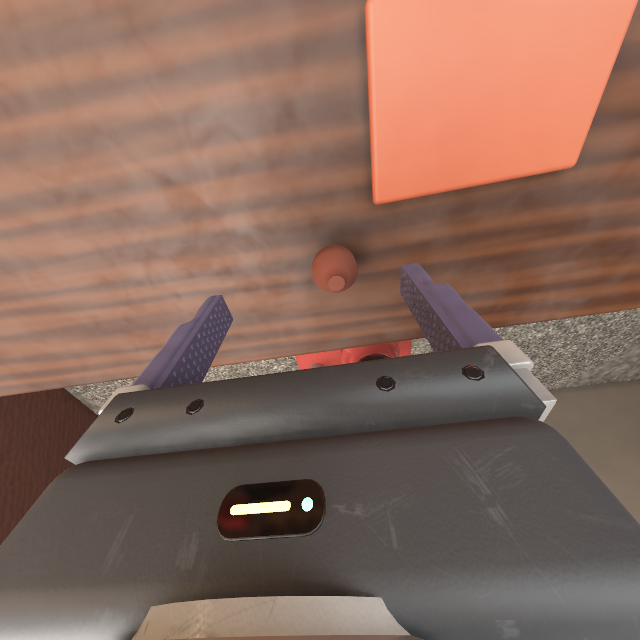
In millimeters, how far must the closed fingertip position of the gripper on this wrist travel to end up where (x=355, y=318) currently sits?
105

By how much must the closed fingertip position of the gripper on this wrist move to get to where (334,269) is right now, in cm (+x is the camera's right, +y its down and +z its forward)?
(1.6, -2.0, 2.0)

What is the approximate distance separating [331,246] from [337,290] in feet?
0.12

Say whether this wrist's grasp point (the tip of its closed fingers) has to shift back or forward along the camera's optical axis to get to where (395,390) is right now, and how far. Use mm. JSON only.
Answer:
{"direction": "back", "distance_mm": 95}

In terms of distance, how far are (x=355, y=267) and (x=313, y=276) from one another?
0.108ft

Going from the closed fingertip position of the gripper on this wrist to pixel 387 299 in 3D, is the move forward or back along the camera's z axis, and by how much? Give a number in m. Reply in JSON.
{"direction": "forward", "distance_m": 0.082}

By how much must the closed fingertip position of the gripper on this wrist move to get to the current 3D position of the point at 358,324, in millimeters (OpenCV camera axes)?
(46, 21, 99)

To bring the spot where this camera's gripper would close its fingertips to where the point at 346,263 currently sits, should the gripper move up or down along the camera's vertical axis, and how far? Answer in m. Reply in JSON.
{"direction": "up", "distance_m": 0.025}

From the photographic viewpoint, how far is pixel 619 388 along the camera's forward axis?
1.48 metres

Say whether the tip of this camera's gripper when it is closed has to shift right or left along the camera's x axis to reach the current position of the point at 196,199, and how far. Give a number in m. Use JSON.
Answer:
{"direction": "left", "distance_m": 0.088}

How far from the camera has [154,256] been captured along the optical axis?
20.5 centimetres

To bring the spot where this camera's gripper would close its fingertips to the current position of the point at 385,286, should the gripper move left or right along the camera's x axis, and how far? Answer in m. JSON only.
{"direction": "right", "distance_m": 0.067}

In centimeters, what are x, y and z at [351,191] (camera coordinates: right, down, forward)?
(2.4, -9.6, 17.8)

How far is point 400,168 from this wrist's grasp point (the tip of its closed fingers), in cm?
10.7

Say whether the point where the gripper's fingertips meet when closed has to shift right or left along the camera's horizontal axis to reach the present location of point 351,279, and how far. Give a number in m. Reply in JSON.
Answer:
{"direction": "right", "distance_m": 0.030}

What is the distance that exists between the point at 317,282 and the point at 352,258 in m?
0.03

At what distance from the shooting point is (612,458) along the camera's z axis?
3.962ft

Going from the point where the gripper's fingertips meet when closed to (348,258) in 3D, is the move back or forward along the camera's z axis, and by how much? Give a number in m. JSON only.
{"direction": "forward", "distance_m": 0.025}

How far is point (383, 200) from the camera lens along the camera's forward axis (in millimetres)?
176

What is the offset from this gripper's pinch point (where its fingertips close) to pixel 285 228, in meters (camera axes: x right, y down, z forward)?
(-0.022, -0.058, 0.042)
